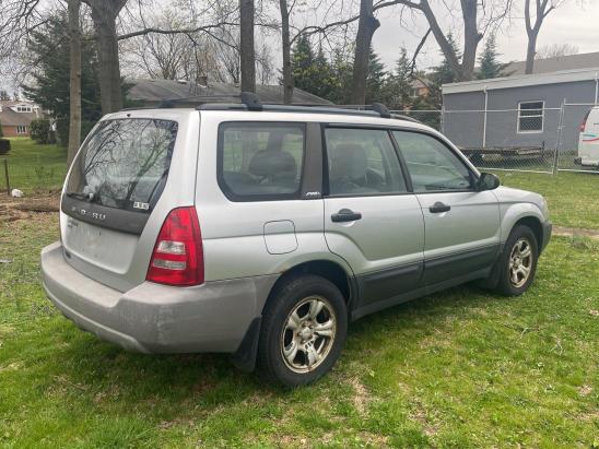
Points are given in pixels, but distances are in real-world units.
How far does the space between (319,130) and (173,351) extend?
169cm

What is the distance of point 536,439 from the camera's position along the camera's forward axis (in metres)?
2.85

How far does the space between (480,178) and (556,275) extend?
1978mm

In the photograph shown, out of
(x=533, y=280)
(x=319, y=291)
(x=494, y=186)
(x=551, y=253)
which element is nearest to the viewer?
(x=319, y=291)

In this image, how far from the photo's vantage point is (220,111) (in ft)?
9.93

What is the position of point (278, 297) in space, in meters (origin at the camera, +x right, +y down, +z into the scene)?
(-0.13, 0.43, 3.10)

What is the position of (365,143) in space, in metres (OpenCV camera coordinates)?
(0.48, -0.58, 3.82)

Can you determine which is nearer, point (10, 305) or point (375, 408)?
point (375, 408)

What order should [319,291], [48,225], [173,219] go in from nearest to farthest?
[173,219], [319,291], [48,225]

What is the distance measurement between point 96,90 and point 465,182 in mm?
23346

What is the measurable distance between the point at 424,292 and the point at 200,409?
1989 mm

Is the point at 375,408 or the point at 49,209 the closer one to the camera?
the point at 375,408

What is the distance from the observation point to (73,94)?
497 inches

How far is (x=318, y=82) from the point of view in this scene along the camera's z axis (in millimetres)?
34515

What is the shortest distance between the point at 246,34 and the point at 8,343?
10.3 meters

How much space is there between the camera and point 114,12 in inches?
466

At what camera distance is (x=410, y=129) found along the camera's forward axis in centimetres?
418

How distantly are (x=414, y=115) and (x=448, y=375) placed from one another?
2349cm

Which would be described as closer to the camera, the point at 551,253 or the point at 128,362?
the point at 128,362

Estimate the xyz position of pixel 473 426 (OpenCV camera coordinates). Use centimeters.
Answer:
(97, 112, 295)

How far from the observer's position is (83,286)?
3.13m

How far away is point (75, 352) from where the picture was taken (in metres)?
3.81

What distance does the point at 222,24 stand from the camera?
14.7 m
